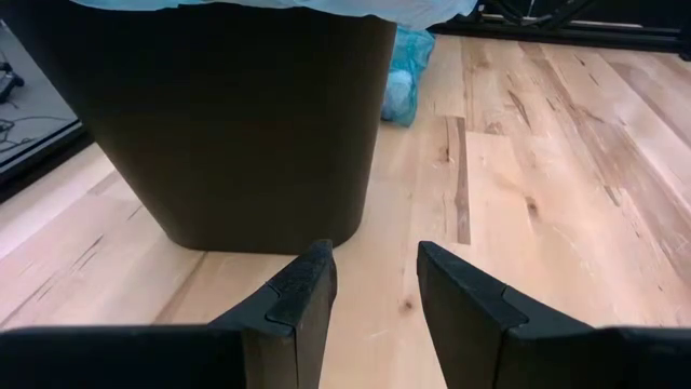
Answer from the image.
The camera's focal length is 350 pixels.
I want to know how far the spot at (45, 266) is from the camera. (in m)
roughly 0.23 m
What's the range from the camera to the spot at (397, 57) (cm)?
roughly 38 cm
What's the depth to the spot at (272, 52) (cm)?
roughly 14 cm
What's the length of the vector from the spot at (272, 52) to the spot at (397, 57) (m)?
roughly 0.28 m
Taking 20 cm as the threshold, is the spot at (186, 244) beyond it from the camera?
yes
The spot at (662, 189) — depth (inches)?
roughly 12 in
